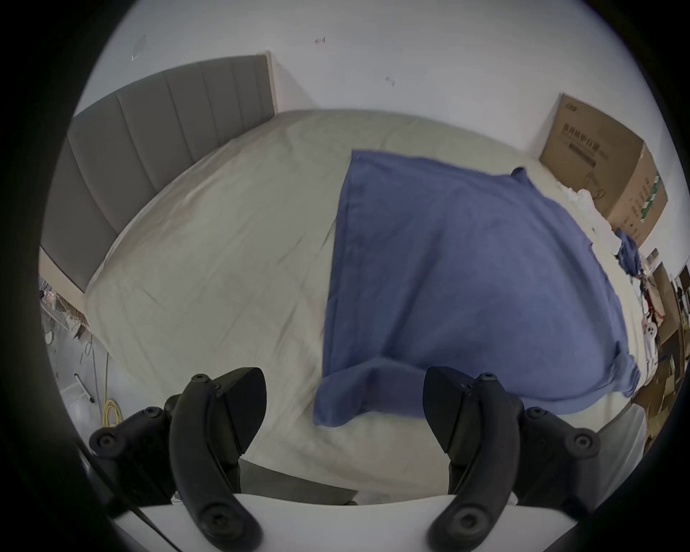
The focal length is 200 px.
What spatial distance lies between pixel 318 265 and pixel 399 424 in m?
0.17

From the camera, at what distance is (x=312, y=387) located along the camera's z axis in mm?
148

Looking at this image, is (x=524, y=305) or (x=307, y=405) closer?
(x=307, y=405)

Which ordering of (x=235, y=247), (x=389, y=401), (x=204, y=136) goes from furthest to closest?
1. (x=204, y=136)
2. (x=235, y=247)
3. (x=389, y=401)

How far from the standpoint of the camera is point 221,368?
0.15m

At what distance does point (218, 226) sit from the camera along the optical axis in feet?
0.87

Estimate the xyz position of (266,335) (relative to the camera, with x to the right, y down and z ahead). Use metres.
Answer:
(-0.072, 0.053, 0.173)

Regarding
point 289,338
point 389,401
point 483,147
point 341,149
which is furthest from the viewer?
point 483,147

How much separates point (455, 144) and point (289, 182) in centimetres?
55.9

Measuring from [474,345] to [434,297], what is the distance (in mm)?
65

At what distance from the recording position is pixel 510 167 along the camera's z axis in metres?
0.46

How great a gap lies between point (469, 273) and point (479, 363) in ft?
0.36

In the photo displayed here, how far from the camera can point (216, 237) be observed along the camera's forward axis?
0.25 meters

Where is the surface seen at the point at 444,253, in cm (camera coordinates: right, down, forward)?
(12.2, -2.8, 23.2)

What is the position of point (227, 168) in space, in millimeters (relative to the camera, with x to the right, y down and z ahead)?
(-280, -258, 388)

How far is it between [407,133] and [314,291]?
0.61 meters

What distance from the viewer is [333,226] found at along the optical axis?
0.835ft

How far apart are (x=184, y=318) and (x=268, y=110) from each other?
3.431 ft

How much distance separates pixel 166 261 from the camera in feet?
0.75

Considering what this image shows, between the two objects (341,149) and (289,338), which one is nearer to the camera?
(289,338)

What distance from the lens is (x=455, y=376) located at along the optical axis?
0.08 meters

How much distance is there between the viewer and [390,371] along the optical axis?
5.78 inches

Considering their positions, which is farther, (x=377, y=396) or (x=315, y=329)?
(x=315, y=329)
